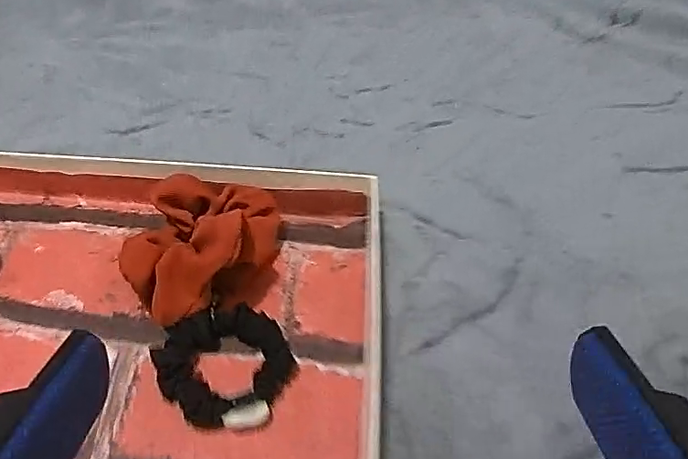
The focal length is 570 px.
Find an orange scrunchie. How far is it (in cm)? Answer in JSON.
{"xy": [220, 236], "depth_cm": 26.3}
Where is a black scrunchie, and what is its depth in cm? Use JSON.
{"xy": [195, 336], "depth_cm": 26.0}
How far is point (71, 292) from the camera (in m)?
0.29
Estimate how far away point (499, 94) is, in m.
0.47
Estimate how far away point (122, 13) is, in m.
0.59
